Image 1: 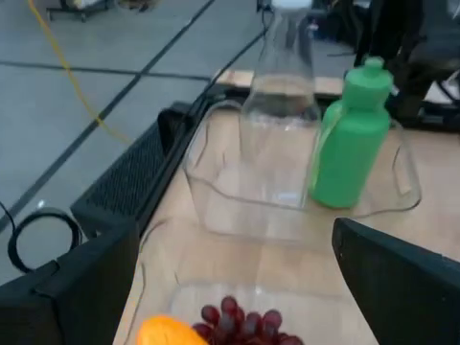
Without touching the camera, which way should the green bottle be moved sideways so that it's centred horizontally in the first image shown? left
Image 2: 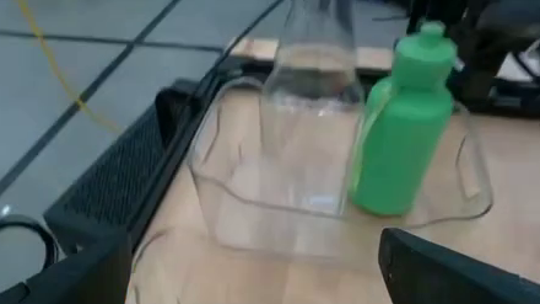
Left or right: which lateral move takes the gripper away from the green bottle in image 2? left
